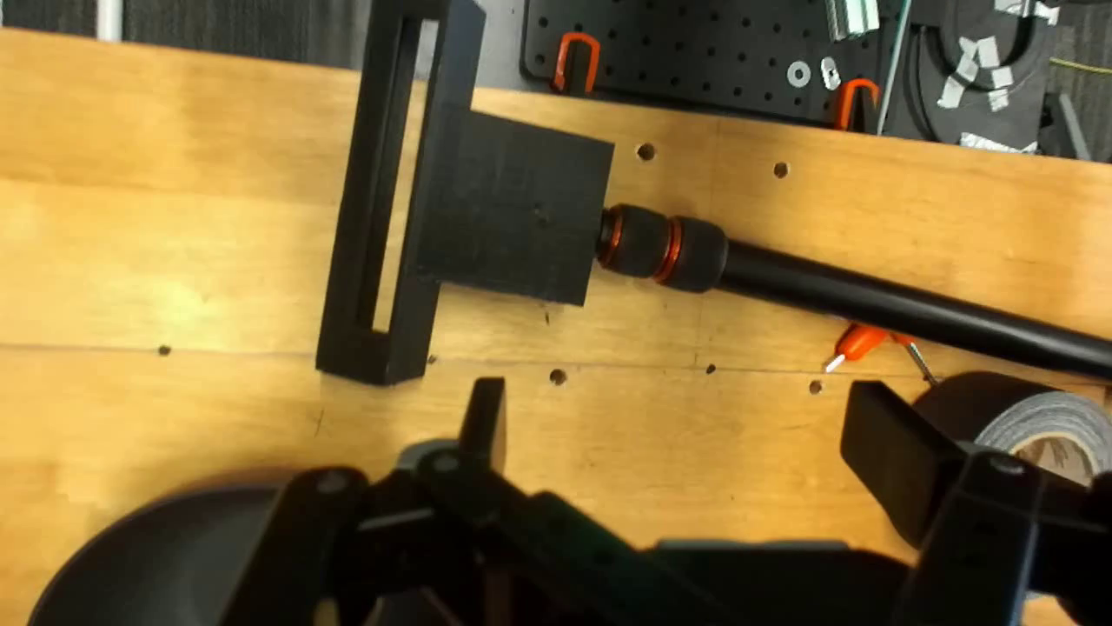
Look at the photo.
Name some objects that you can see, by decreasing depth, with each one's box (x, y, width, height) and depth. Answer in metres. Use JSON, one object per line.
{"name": "orange clamp", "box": [837, 78, 44, 52], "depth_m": 0.490}
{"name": "metal washer", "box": [787, 60, 24, 29], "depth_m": 0.486}
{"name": "black perforated board", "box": [522, 0, 373, 124], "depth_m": 0.480}
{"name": "orange screwdriver", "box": [824, 324, 113, 62], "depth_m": 0.377}
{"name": "gray tape roll", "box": [914, 372, 198, 111], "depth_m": 0.361}
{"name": "black telescopic pole", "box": [599, 205, 513, 175], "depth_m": 0.303}
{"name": "black rectangular bracket", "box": [316, 0, 296, 385], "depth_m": 0.289}

